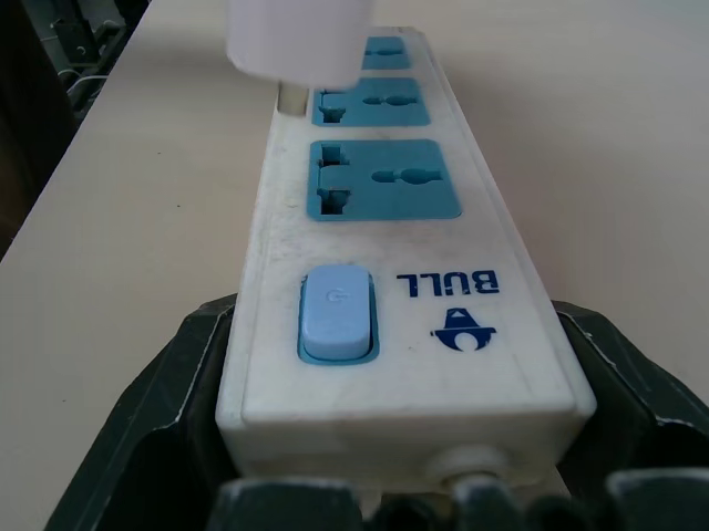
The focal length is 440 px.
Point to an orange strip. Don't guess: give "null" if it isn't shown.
null
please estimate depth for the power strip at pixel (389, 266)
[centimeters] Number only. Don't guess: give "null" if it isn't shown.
7.6
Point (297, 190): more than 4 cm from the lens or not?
yes
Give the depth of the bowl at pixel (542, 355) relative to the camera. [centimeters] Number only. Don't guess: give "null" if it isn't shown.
null
